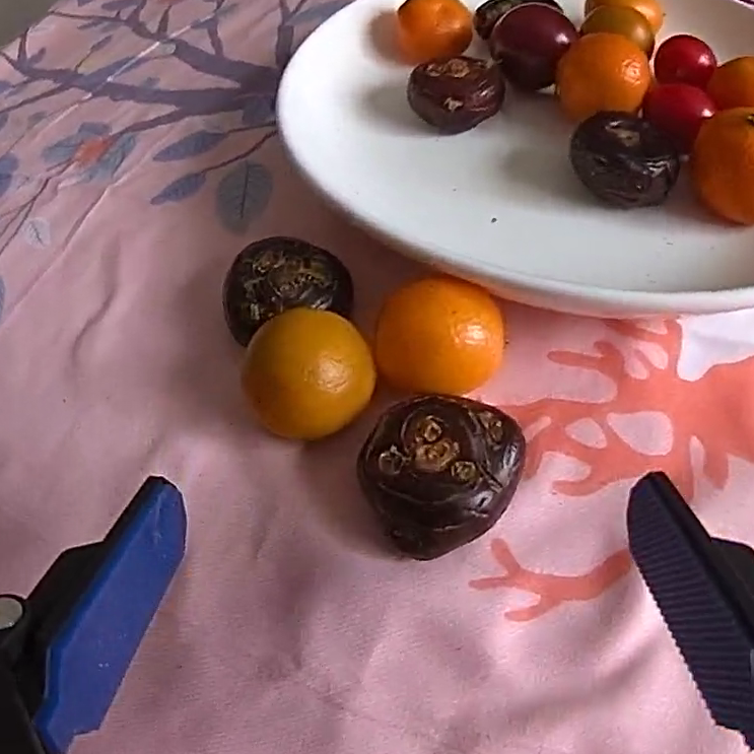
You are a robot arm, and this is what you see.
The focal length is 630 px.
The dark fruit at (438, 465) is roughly 0.04 meters across.
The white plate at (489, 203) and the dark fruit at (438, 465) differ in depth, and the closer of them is the dark fruit.
